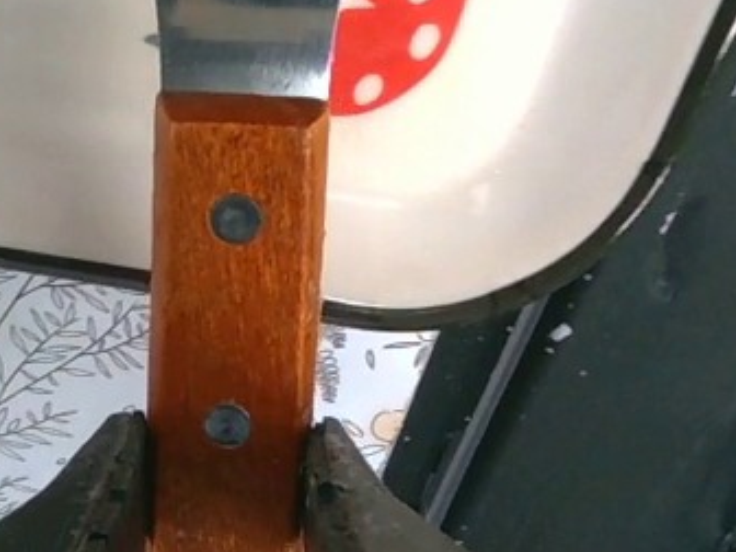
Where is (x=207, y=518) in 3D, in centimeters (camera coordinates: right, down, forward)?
(-2.3, 3.5, 13.3)

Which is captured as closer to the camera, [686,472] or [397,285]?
[397,285]

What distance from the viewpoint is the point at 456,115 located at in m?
0.17

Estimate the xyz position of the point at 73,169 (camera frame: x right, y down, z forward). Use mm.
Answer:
(-54, -20, 168)

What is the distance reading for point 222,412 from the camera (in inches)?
5.03

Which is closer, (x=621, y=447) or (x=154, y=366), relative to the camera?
(x=154, y=366)

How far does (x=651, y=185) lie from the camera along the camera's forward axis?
0.16 m

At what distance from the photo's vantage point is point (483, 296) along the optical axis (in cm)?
17.1

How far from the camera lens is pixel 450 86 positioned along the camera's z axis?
0.16 m

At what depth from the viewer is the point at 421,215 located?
17.5 centimetres

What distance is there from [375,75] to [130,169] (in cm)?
4.7

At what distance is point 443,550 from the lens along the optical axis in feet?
0.30

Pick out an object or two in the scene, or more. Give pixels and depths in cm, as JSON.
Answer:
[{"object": "scraper", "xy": [235, 283], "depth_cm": 12.2}]

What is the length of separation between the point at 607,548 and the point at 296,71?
169mm

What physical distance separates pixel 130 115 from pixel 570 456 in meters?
0.13

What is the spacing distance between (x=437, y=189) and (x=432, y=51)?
2.6 centimetres

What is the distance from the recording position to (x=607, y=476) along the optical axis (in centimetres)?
22.8

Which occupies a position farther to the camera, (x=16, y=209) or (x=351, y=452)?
(x=16, y=209)
